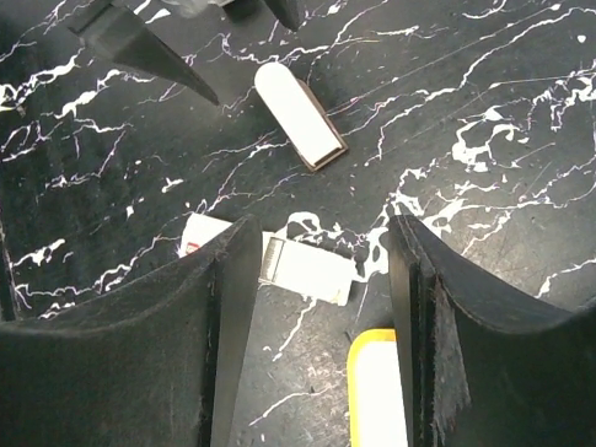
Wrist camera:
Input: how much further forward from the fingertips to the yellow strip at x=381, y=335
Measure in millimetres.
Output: around 8 mm
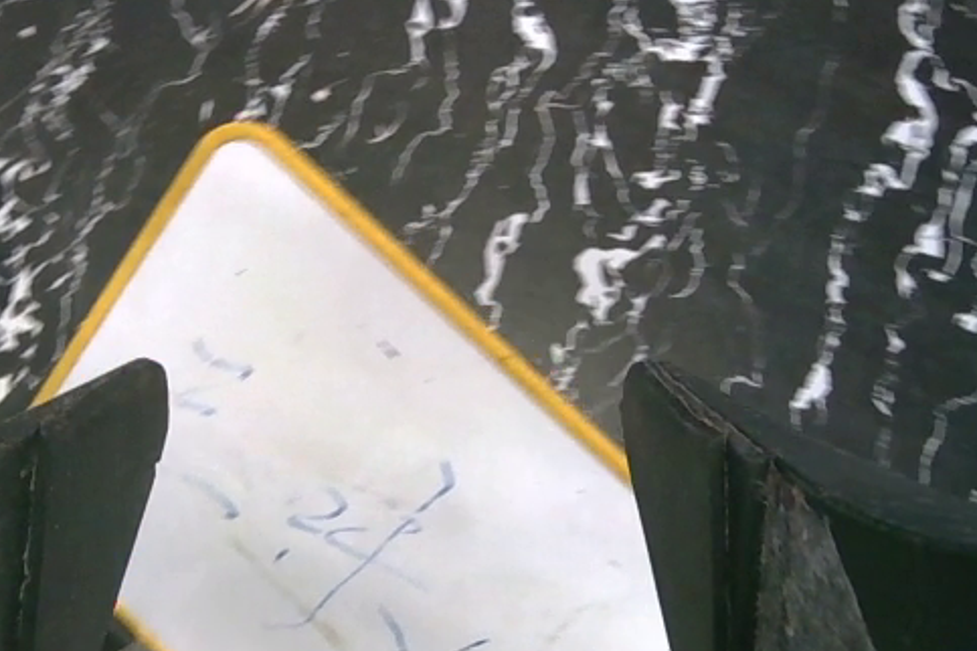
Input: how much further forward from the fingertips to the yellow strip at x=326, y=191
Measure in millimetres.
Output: around 109 mm
